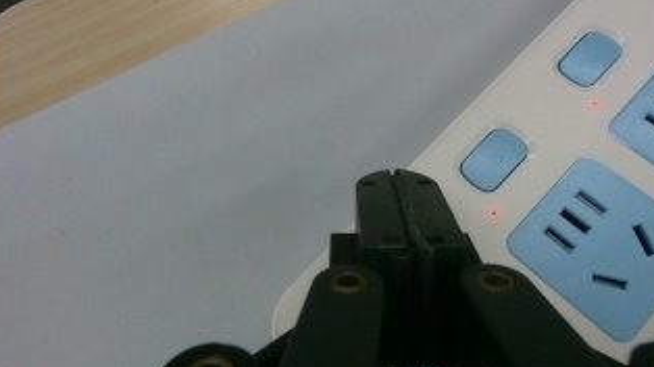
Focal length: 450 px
Input: will need to grip the blue button at (596, 51), how wide is it
Report lengths in centimetres. A rough figure will do. Don't use digits.
Output: One centimetre
Input: For this image, determine the depth of the blue button at (596, 51). Report lengths in centimetres. A rough figure will do. Don't use digits.
Output: Thirteen centimetres
Input: Straight-line distance, the blue button at (596, 51) to the white power strip at (611, 163)? Report lengths in centimetres. A rough figure will do. Don't use digits.
Output: Three centimetres
